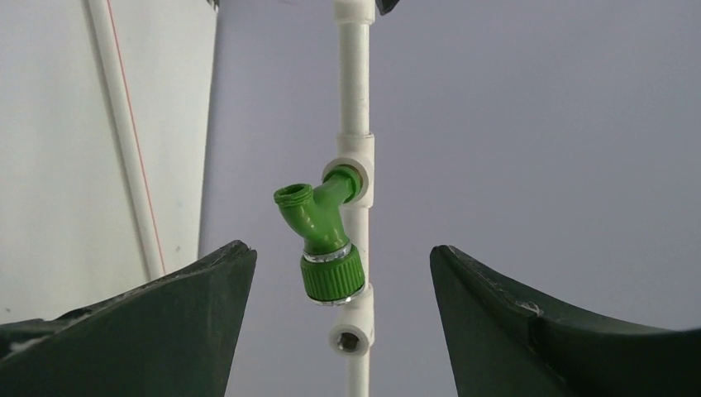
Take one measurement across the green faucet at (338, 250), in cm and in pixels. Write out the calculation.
Actual span ≈ 6.7 cm
Edges: (316, 186), (354, 294)
Span in pixels = √((354 - 316)² + (294 - 186)²) = 114 px
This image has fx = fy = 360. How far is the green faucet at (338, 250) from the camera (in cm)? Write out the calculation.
Distance from the camera = focal length · actual span / span in pixels = 360 · 6.7 / 114 = 21.2 cm
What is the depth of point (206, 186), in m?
0.766
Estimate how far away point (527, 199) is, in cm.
65.8
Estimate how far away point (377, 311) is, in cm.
69.1
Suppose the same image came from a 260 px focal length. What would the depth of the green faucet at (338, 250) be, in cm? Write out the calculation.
Distance from the camera = focal length · actual span / span in pixels = 260 · 6.7 / 114 = 15.3 cm
